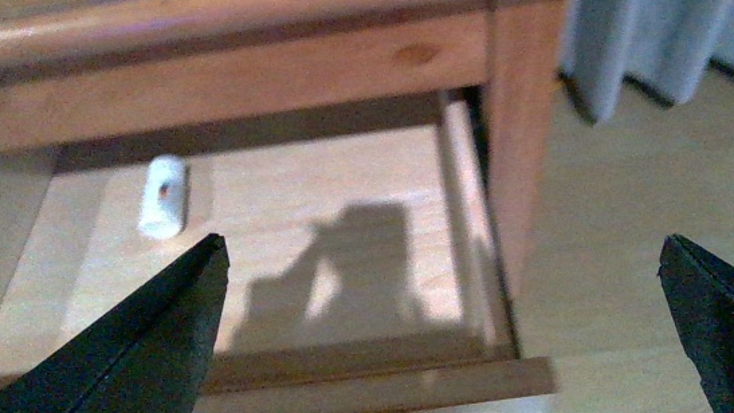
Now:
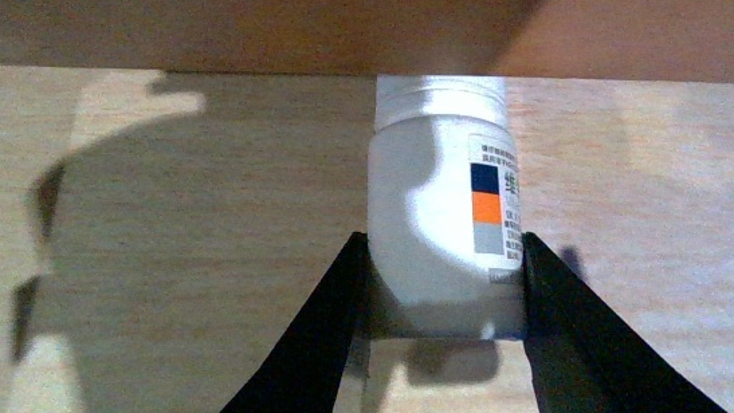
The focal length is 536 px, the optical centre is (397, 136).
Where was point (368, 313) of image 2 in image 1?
on the gripper
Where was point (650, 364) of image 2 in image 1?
on the gripper
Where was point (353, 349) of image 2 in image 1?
on the gripper
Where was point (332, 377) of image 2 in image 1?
on the gripper
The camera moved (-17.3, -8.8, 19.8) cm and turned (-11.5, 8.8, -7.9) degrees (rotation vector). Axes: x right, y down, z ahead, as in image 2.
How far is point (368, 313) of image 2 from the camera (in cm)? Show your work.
Same point in image 1: it moves with the camera, so can't triangulate
Estimated depth ≈ 9.1 cm
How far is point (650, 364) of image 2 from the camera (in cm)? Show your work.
Same point in image 1: it moves with the camera, so can't triangulate
Estimated depth ≈ 6.8 cm
